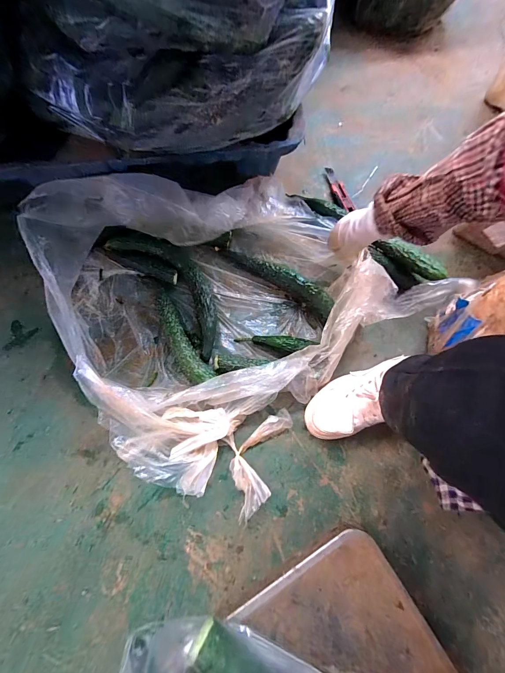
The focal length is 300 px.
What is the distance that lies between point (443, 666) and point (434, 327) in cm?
48.3

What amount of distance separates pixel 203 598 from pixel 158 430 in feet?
0.877

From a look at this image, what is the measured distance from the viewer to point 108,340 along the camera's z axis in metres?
0.573

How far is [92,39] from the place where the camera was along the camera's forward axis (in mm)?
347

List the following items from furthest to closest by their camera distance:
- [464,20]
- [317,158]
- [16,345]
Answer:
1. [464,20]
2. [317,158]
3. [16,345]

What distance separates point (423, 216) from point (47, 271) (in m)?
0.528

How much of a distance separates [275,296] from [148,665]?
54.4cm

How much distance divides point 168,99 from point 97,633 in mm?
777

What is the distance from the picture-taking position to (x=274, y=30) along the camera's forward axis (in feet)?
1.282

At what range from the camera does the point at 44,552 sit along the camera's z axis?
18.19 inches

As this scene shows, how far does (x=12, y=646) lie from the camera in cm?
42.4

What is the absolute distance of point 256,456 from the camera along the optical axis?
0.525 m

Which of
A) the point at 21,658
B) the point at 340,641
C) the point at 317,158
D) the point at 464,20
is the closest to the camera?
the point at 340,641

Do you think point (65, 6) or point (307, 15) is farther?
point (307, 15)

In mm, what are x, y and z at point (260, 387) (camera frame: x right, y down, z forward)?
(14, 86, 503)

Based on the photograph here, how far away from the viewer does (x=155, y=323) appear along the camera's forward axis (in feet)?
1.940

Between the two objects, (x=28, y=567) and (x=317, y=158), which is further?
(x=317, y=158)

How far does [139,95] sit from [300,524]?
68.2 centimetres

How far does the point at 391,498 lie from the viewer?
0.509 meters

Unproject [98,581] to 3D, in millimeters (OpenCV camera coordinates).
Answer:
(-237, 377, 459)

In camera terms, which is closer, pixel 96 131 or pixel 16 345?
pixel 96 131

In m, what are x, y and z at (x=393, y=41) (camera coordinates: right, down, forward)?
(0.441, -0.922, 0.931)

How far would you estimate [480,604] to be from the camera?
47.6 centimetres
